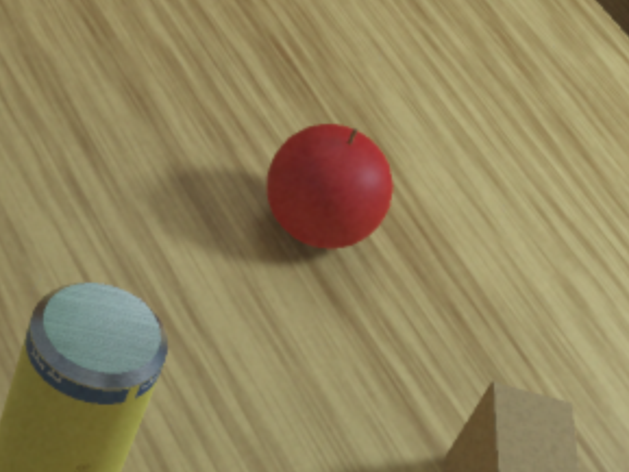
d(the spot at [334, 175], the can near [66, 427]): 27.8cm.
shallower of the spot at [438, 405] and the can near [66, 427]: The can near [66, 427].
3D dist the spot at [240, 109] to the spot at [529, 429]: 30.0cm.
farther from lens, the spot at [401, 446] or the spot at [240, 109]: The spot at [240, 109].
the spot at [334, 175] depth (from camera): 81.1cm.
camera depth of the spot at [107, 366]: 56.3cm.
